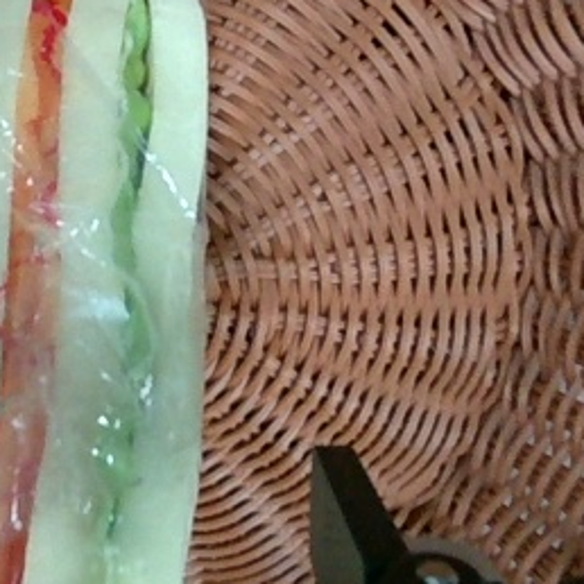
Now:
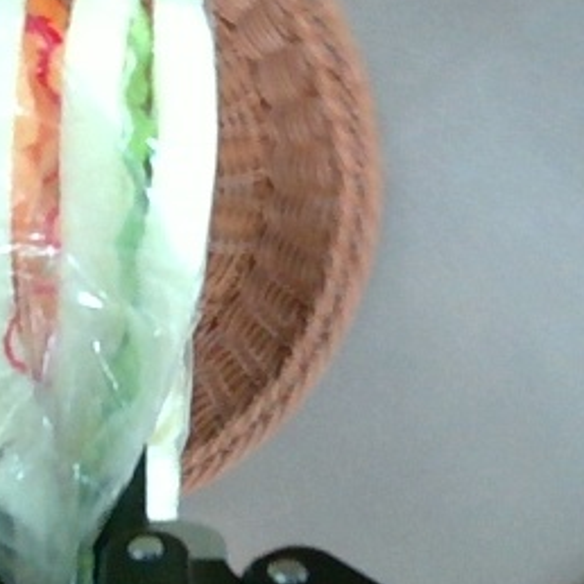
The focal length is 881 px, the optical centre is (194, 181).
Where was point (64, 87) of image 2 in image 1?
moved
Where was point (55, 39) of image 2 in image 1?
moved
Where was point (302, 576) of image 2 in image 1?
on the gripper
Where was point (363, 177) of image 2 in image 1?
out of view
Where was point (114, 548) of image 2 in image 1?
on the gripper
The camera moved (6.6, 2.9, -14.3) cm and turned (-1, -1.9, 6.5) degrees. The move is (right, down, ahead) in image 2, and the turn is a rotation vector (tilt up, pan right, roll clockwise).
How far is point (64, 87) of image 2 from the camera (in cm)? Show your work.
In image 1: it moved, so can't triangulate
Estimated depth ~ 14.7 cm
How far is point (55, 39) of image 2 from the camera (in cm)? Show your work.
In image 1: it moved, so can't triangulate
Estimated depth ~ 15.4 cm
